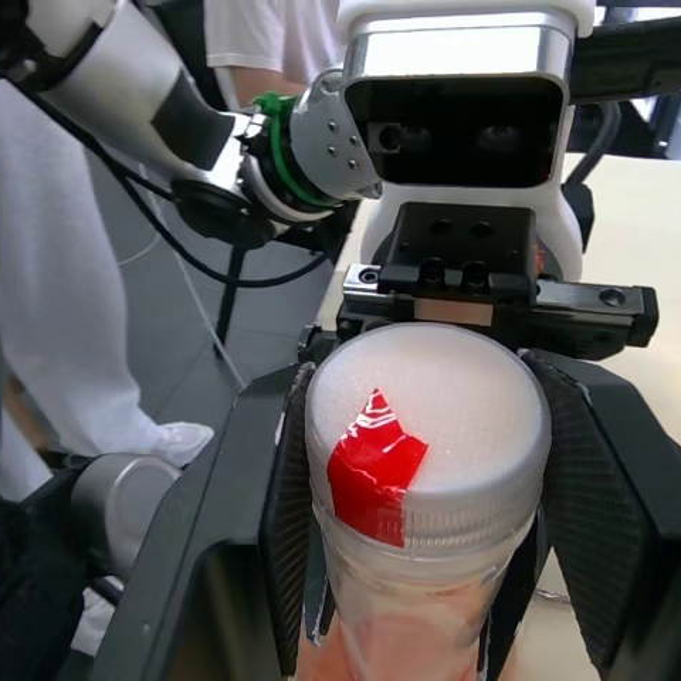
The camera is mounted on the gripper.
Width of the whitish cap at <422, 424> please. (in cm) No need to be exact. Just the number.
3
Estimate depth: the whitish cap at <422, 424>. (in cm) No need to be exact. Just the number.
8
